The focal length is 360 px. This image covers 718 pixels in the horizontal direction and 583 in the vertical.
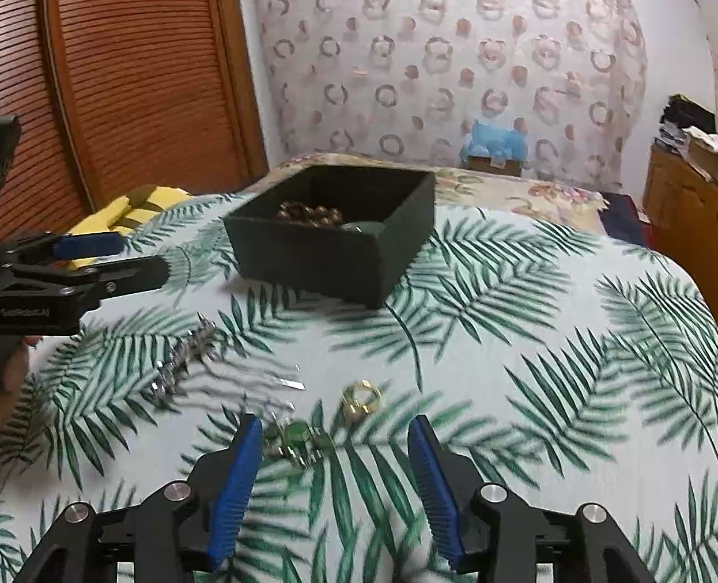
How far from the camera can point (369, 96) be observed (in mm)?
1930

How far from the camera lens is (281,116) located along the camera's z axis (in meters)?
2.161

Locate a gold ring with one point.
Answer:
[362, 397]

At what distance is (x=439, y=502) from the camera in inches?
2.91

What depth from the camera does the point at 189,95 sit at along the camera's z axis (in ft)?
3.355

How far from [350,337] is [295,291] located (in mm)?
68

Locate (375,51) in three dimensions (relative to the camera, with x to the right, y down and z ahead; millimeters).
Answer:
(123, -1425, 1747)

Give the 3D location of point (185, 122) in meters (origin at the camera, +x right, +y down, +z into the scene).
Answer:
(-0.586, -0.614, 1.039)

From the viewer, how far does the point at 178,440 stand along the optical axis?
161mm

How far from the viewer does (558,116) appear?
1.598m

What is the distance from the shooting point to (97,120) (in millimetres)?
705

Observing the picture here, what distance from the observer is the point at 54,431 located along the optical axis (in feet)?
0.530

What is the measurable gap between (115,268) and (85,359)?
137mm

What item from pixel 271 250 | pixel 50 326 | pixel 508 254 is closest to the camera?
pixel 50 326

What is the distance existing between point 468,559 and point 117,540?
0.255ft

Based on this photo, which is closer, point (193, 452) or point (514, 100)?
point (193, 452)

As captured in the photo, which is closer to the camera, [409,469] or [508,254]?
[409,469]

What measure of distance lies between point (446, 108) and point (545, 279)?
6.401 feet
